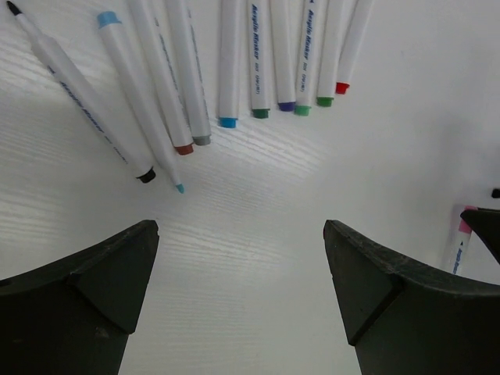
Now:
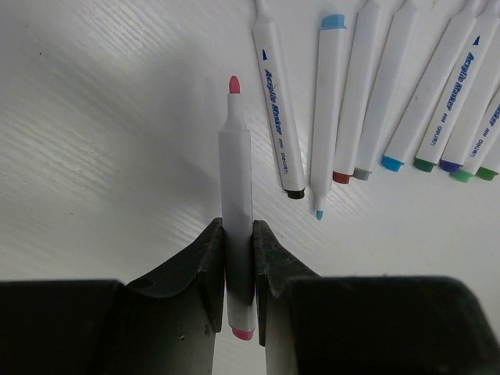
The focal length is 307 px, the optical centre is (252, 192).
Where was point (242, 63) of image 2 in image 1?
[36, 82]
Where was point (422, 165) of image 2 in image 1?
[258, 113]
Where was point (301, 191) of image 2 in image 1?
[149, 173]
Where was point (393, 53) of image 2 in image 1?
[177, 27]
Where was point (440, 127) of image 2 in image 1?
[257, 76]
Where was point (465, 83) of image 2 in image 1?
[260, 31]
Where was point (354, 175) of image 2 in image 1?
[195, 143]
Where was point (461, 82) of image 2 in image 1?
[256, 32]
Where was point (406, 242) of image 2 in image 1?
[281, 184]
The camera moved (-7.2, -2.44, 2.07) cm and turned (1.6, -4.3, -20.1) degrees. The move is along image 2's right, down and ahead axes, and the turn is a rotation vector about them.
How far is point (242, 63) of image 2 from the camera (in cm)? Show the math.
In image 1: (36, 82)
Lens distortion: small
With the camera's turn undone = (36, 82) rotated by (-1.6, 4.3, 20.1) degrees = (116, 36)
Shift in x = 116 - 242 = -126 px
Pixels from centre = 116 - 252 = -136 px
Depth = (focal length * move right - pixels from centre * move ahead) / shift = (307 * (-7.2) - (-136) * 2.07) / (-126) = (-2210.4 - (-281.52)) / (-126) = -1928.88 / (-126) = 15.3 cm
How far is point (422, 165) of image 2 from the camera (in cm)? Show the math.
In image 1: (258, 113)
Lens distortion: small
With the camera's turn undone = (258, 113) rotated by (-1.6, 4.3, 20.1) degrees = (306, 132)
Shift in x = 306 - 422 = -116 px
Pixels from centre = 306 - 252 = 54 px
Depth = (focal length * move right - pixels from centre * move ahead) / shift = (307 * (-7.2) - 54 * 2.07) / (-116) = (-2210.4 - 111.78) / (-116) = -2322.18 / (-116) = 20.0 cm
